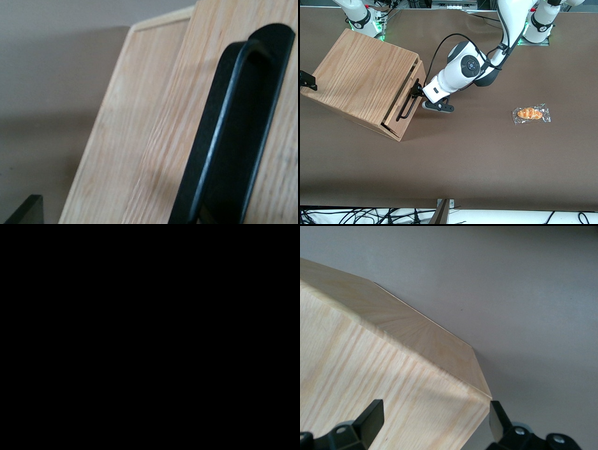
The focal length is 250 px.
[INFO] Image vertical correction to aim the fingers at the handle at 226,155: up
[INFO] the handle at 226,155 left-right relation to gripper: right
